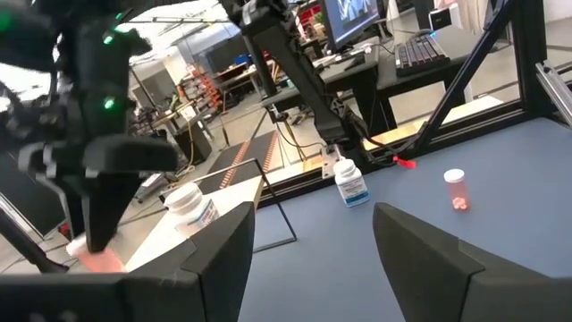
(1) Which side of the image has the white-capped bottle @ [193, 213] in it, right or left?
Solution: left
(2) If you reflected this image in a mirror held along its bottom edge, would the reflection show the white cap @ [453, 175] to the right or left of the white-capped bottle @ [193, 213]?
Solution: right
